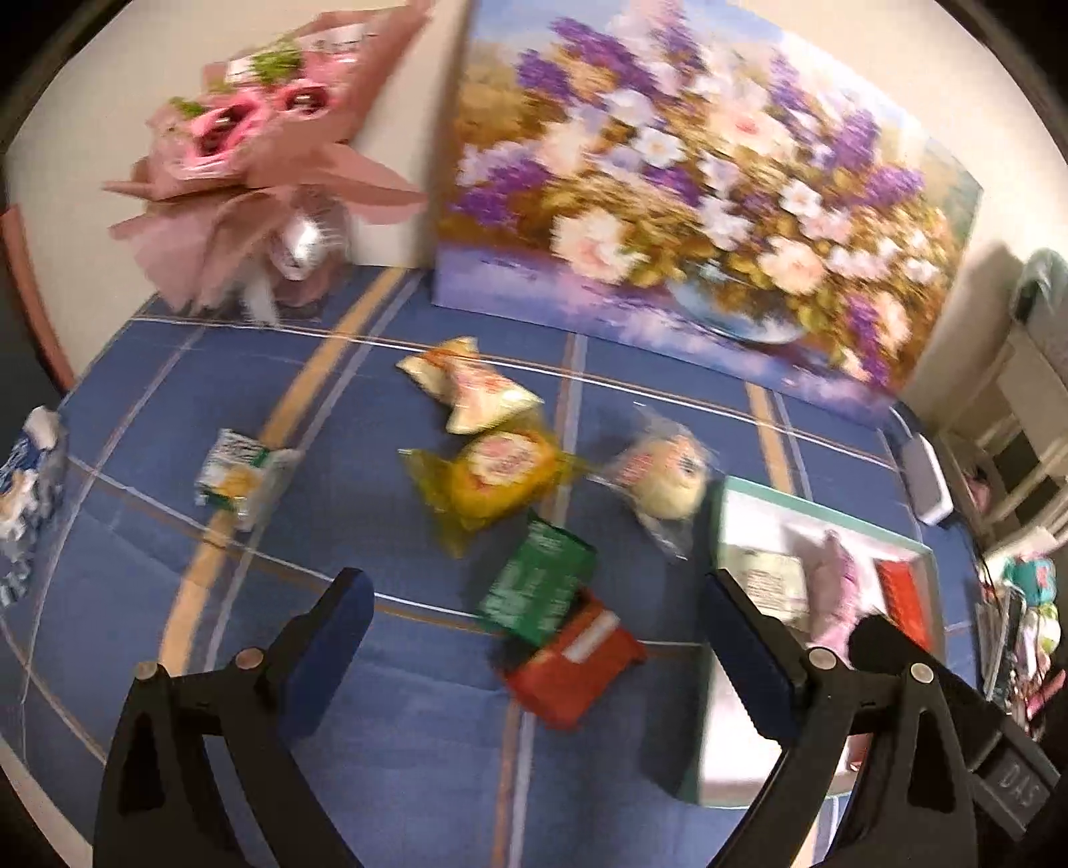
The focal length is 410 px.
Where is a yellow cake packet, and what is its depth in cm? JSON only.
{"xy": [517, 462], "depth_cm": 24.8}
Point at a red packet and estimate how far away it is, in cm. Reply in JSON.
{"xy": [591, 649], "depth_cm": 20.4}
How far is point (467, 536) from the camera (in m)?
0.252
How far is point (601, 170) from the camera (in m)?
0.297
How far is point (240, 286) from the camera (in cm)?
28.4
